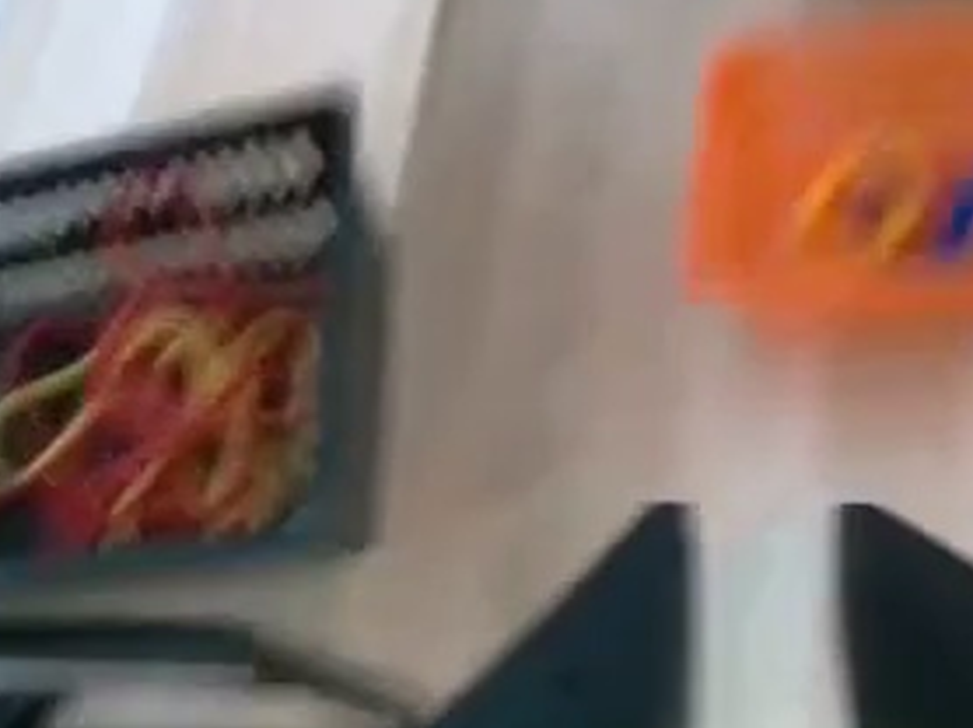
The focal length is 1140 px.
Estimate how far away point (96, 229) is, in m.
0.36
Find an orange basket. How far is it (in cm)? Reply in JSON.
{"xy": [918, 190], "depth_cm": 43.4}
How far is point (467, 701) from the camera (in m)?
0.07
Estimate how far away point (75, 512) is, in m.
0.33
